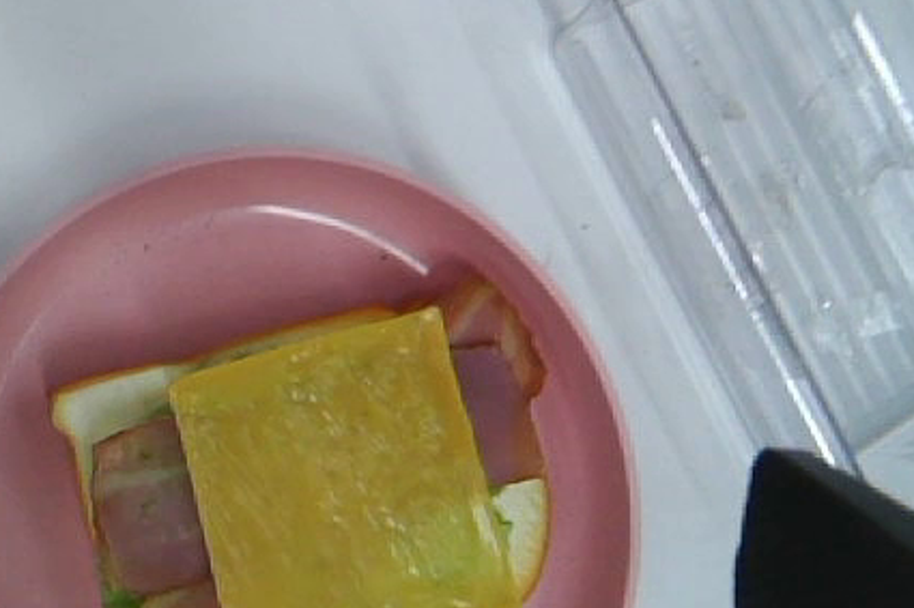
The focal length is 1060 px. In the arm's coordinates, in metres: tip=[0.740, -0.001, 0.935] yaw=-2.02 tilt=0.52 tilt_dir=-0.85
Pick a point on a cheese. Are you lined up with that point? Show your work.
Cheese: pixel (355, 540)
Spot straight below the gripper: (158, 435)
Offset right in the image ≈ 0.055 m
Offset up in the image ≈ -0.029 m
Image right, in the arm's axes = (cos(yaw), sin(yaw)) = (cos(-2.02), sin(-2.02)) = (-0.434, -0.901)
Image up, in the arm's axes = (-sin(yaw), cos(yaw)) = (0.901, -0.434)
Move = offset right · image right + offset up · image up = 0.055 · (-0.434, -0.901) + (-0.029) · (0.901, -0.434) = (-0.050, -0.037) m
Goal = tip + move = (0.740, -0.001) + (-0.050, -0.037) = (0.690, -0.038) m
Length of the move = √((-0.050)² + (-0.037)²) = 0.062 m
Lined up (within 0.02 m)? 0.062 ≥ 0.02, so no
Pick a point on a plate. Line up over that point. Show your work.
Plate: pixel (213, 250)
Spot straight below the gripper: (158, 435)
Offset right in the image ≈ 0.017 m
Offset up in the image ≈ 0.054 m
Image right, in the arm's axes = (cos(yaw), sin(yaw)) = (cos(-2.02), sin(-2.02)) = (-0.434, -0.901)
Image up, in the arm's axes = (-sin(yaw), cos(yaw)) = (0.901, -0.434)
Move = offset right · image right + offset up · image up = 0.017 · (-0.434, -0.901) + 0.054 · (0.901, -0.434) = (0.041, -0.039) m
Goal = tip + move = (0.740, -0.001) + (0.041, -0.039) = (0.781, -0.040) m
Length of the move = √(0.041² + (-0.039)²) = 0.057 m
Lined up to begin with (within 0.02 m)? 0.057 ≥ 0.02, so no
